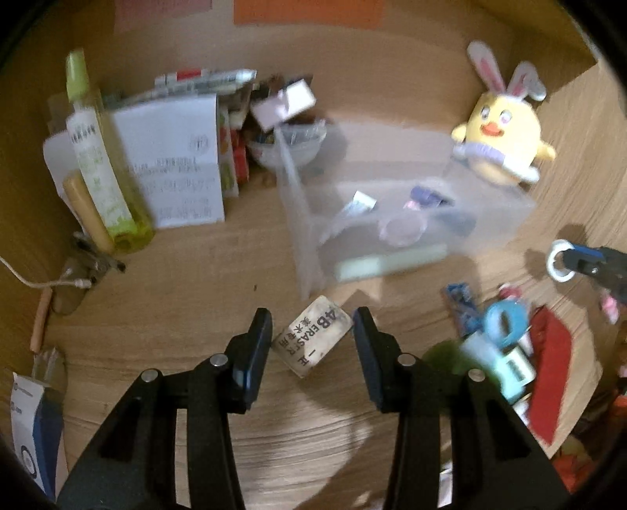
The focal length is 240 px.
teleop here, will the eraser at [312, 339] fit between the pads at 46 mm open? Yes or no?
Yes
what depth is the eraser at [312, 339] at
0.12 m
